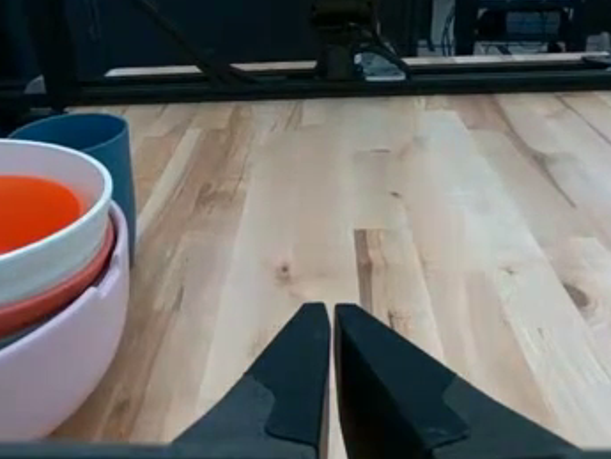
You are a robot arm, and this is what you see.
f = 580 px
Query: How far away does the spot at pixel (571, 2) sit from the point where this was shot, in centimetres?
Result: 259.2 cm
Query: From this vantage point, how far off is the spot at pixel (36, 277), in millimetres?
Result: 213 mm
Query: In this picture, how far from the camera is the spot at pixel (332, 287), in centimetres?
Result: 38.6 cm
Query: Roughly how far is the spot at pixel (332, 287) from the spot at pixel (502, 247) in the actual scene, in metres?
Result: 0.131 m
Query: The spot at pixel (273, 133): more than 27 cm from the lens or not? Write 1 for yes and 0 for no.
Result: 1
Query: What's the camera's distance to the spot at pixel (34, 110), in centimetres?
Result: 72.9 cm
